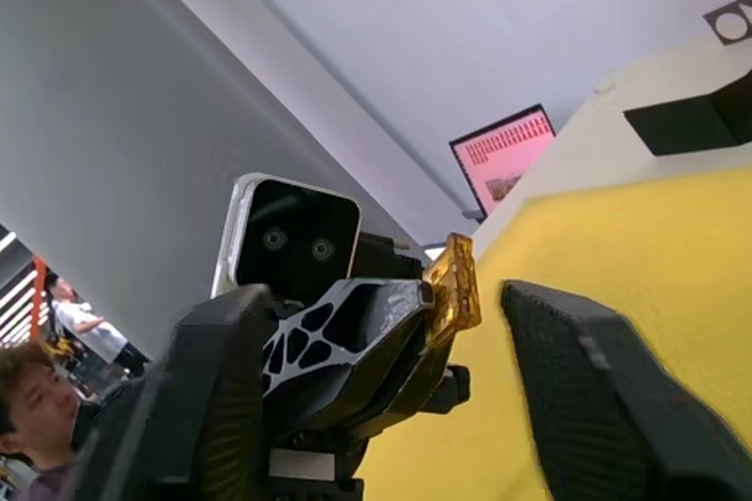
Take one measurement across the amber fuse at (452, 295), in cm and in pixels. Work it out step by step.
Real size ~ 1.9 cm
Edges: (450, 235), (454, 337)
Size in the image = sqrt((454 - 450)**2 + (337 - 235)**2) = 102 px
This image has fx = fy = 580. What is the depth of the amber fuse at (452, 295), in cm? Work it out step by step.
Depth = focal length * real size / size in the image = 580 * 1.9 / 102 = 10.8 cm
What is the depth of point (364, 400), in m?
0.12
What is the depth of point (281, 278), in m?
0.20
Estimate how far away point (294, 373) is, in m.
0.13
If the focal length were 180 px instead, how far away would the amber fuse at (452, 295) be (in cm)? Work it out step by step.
Depth = focal length * real size / size in the image = 180 * 1.9 / 102 = 3.4 cm
